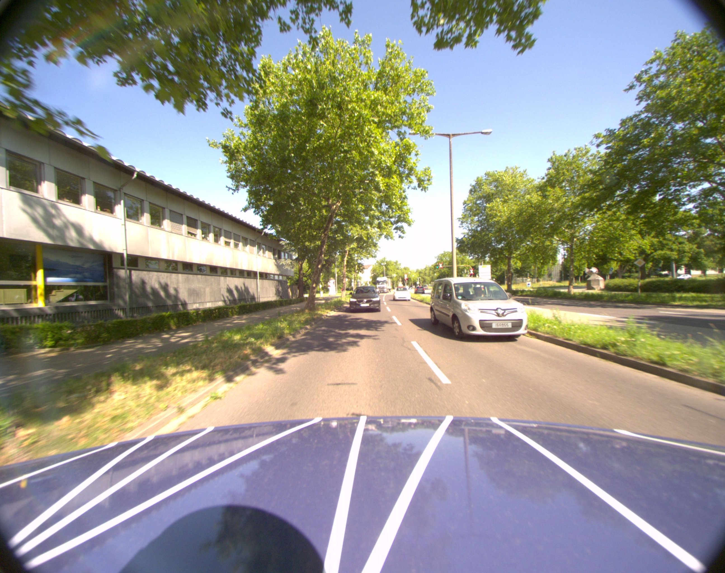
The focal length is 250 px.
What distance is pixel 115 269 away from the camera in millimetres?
14065

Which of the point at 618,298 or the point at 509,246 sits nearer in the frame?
the point at 618,298

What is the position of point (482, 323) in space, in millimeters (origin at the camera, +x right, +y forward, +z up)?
(3423, 7340, -967)

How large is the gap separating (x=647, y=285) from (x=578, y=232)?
1103 cm

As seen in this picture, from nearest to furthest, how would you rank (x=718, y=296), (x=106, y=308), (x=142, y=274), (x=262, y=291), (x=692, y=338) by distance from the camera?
(x=692, y=338) → (x=106, y=308) → (x=142, y=274) → (x=718, y=296) → (x=262, y=291)

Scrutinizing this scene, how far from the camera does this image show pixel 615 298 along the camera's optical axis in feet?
59.4

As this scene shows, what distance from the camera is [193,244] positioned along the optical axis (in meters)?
19.2

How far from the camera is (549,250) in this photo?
100ft

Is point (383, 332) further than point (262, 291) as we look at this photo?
No

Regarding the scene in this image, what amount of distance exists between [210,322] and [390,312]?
10.3 metres

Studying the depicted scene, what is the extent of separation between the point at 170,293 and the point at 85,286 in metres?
4.77

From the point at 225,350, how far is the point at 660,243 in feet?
166

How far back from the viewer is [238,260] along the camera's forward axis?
25077 millimetres

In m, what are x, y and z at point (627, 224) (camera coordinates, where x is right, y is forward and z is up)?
(21.15, 20.46, 5.19)

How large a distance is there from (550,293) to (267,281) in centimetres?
3247

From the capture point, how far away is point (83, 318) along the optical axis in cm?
1247

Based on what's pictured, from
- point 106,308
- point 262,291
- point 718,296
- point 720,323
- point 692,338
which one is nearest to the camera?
point 692,338

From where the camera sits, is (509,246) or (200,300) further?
(509,246)

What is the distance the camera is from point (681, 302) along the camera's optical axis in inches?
584

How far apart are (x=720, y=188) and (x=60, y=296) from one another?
3405 centimetres

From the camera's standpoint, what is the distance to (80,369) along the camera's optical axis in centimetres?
619

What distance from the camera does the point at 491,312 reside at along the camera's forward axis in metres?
7.47

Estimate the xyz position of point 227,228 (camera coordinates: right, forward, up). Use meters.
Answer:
(-12.64, 23.62, 5.65)
